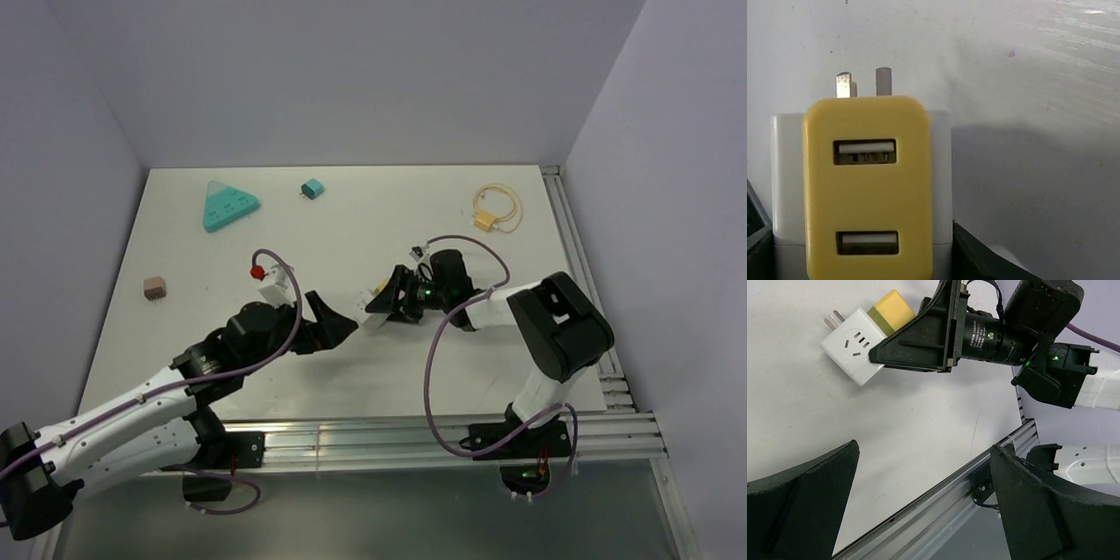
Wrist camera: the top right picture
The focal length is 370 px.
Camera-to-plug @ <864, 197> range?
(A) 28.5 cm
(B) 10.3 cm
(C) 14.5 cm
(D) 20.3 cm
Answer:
(B)
